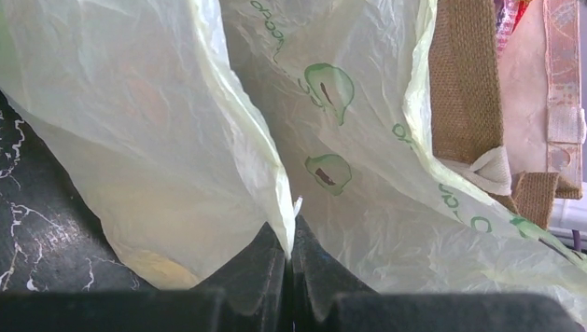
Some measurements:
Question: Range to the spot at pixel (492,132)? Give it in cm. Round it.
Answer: Somewhere near 26 cm.

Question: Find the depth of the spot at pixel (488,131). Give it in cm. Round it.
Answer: Depth: 27 cm.

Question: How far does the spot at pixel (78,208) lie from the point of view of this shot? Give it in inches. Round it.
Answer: 13 in.

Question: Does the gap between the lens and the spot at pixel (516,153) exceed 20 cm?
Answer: yes

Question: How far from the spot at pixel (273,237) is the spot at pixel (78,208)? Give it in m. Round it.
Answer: Straight line: 0.28 m.

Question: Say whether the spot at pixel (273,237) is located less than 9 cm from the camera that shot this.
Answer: no

